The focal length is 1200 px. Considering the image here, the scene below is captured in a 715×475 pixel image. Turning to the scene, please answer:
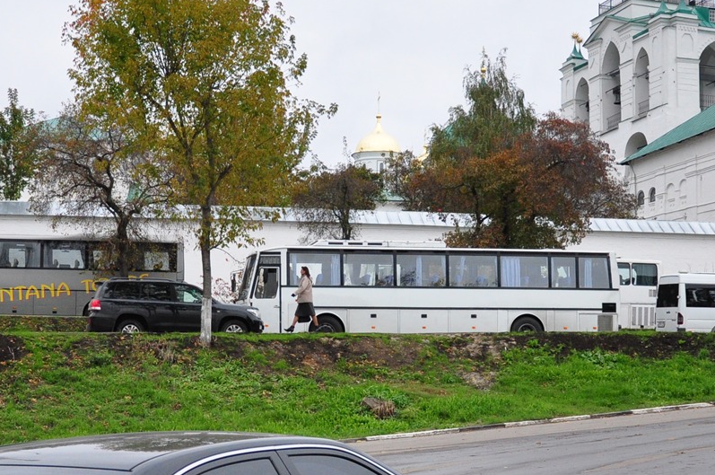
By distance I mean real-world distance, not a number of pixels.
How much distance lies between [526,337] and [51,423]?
14.2 m

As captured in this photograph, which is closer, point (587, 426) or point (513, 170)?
point (587, 426)

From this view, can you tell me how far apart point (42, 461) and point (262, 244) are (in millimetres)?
37757

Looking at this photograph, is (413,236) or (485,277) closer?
(485,277)

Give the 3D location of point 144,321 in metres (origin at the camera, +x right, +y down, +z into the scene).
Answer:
(-6.21, 2.43, 34.74)

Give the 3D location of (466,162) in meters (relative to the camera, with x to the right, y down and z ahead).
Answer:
(4.20, -2.85, 47.42)

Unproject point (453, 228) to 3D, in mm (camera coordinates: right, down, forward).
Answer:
(3872, -324, 49139)

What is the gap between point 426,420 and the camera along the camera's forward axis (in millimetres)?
24905

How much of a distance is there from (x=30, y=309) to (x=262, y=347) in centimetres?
1589

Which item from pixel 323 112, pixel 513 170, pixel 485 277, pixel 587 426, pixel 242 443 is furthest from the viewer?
pixel 513 170

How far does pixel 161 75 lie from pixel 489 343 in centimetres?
1086

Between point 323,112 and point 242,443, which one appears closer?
point 242,443

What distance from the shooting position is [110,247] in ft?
139

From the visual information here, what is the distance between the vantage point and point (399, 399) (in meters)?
26.1

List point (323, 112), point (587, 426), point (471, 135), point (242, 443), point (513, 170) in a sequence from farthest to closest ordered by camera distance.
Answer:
point (471, 135) > point (513, 170) > point (323, 112) > point (587, 426) > point (242, 443)

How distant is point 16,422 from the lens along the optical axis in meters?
22.7

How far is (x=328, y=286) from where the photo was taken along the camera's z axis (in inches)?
1429

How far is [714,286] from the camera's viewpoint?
4255 cm

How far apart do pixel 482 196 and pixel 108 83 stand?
20.3 m

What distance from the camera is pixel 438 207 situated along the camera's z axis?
53487 millimetres

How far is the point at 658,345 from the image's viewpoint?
32779 millimetres

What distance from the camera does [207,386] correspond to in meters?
26.1

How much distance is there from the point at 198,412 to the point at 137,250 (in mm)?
18985
